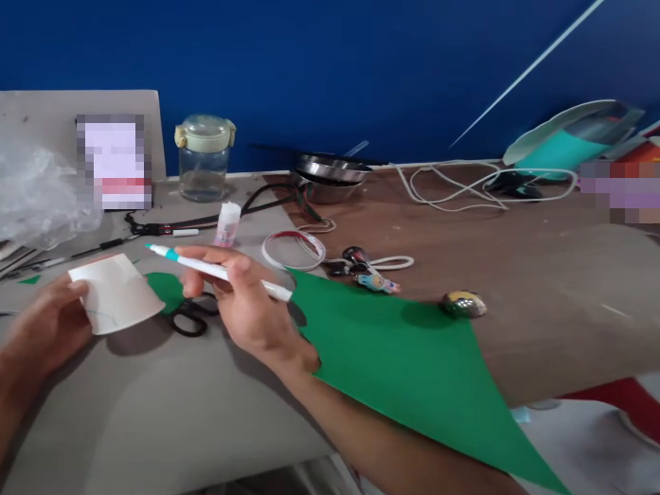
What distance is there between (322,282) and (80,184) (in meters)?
0.349

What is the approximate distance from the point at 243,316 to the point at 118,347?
17.9 centimetres

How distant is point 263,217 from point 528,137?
614 millimetres

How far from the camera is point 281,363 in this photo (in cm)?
23.3

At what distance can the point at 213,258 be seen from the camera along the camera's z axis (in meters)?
0.207

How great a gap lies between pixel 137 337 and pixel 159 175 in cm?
34.4

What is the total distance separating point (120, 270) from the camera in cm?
21.5

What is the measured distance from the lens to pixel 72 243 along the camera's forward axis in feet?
1.018

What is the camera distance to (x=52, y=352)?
193mm

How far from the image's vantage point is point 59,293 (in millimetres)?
180

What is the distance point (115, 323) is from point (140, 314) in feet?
0.070

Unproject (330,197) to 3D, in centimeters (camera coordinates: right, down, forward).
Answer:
(0.0, -11.3, 53.8)

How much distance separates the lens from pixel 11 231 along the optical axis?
22.8 cm

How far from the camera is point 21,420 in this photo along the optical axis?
180mm

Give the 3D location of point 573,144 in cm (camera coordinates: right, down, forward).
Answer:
(43.7, -26.8, 77.0)

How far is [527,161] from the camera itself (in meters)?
0.821

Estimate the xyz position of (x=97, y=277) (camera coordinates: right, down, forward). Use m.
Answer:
(-0.183, 0.035, 0.202)
